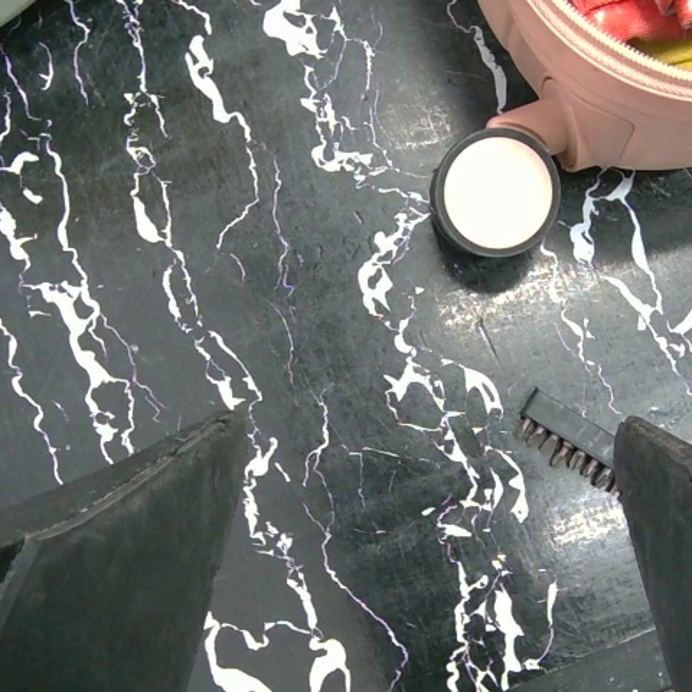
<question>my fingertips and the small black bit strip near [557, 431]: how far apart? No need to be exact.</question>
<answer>16 cm</answer>
